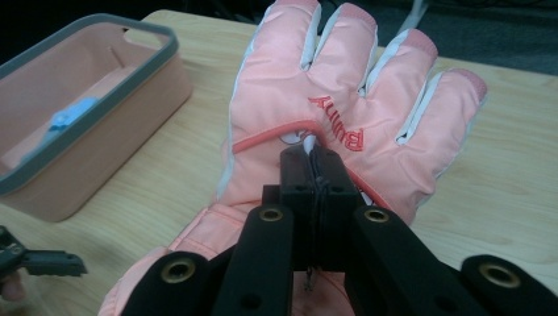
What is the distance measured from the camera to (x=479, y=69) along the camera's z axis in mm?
381

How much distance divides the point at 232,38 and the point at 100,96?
23.3 cm

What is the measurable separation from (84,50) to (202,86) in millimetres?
189

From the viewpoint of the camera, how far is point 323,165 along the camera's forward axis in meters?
0.09

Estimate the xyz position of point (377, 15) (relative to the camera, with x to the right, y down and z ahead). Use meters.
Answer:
(0.550, -0.796, 1.590)

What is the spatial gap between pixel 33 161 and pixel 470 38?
169.9 centimetres

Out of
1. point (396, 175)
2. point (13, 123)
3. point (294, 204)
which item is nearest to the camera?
point (294, 204)

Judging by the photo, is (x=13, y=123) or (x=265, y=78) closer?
(x=265, y=78)

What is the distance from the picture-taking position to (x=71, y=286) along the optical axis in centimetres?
27.2

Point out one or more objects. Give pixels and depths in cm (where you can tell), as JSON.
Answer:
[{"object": "pink ski glove", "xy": [341, 99], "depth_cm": 13.2}, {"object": "basket", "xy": [119, 84]}]

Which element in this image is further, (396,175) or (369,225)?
(396,175)

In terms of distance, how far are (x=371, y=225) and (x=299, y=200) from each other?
0.02m

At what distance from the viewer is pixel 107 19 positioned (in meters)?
0.41

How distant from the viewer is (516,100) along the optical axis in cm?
34.1

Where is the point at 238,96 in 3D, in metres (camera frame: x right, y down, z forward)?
(-0.018, -0.027, 0.128)

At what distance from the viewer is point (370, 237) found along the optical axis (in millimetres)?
64

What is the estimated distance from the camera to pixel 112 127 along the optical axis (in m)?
0.32

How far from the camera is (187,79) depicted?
0.40m
